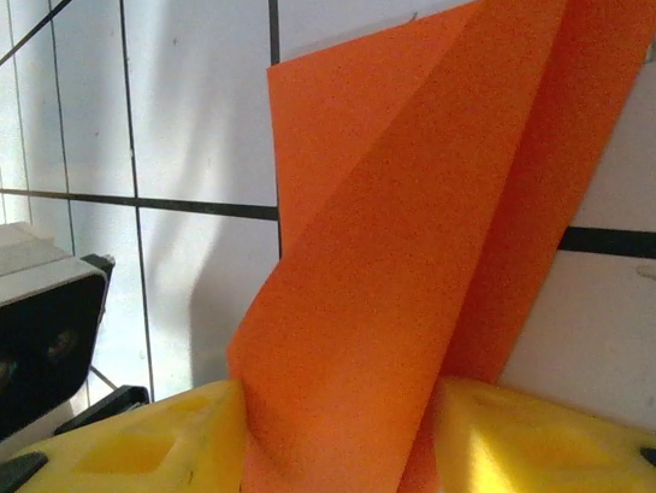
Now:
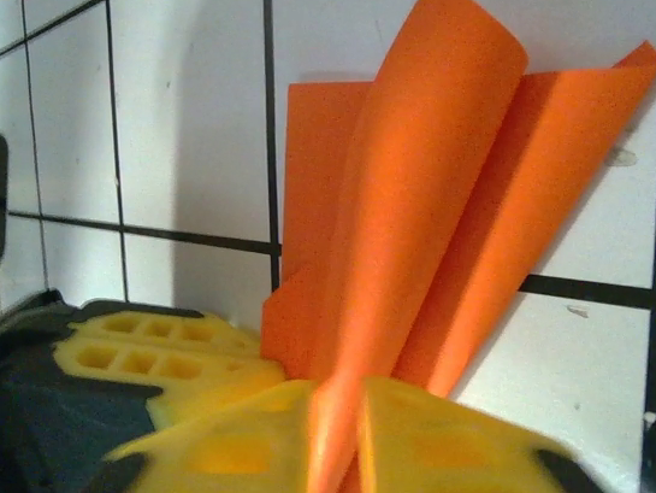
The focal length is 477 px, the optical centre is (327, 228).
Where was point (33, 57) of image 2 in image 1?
[57, 30]
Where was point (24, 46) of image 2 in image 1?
[50, 21]
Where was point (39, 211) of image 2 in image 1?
[66, 191]
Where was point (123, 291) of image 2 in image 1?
[140, 268]
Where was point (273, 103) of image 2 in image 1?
[278, 45]
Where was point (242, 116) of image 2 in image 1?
[246, 65]
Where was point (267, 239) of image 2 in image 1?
[274, 202]
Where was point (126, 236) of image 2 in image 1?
[141, 210]
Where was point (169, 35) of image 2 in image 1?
out of view
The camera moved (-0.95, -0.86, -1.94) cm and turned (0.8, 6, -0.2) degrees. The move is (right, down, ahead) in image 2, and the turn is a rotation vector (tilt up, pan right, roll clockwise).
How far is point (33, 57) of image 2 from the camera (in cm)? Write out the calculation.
In image 1: (57, 30)
Lens distortion: small
With the camera's turn undone = (57, 30) rotated by (-0.8, -6, 0.2) degrees = (-11, 23)
Shift in x = -11 - 33 = -44 px
Pixels from centre = -11 - 327 = -338 px
Depth = (focal length × move right - pixels from centre × move ahead) / shift = (477 × (-0.95) - (-338) × (-1.94)) / (-44) = (-453.15 - 655.72) / (-44) = -1108.87 / (-44) = 25.2 cm
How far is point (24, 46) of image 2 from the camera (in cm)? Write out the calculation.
In image 1: (50, 21)
Lens distortion: small
With the camera's turn undone = (50, 21) rotated by (-0.8, -6, 0.2) degrees = (-19, 14)
Shift in x = -19 - 24 = -43 px
Pixels from centre = -19 - 327 = -346 px
Depth = (focal length × move right - pixels from centre × move ahead) / shift = (477 × (-0.95) - (-346) × (-1.94)) / (-43) = (-453.15 - 671.24) / (-43) = -1124.39 / (-43) = 26.1 cm
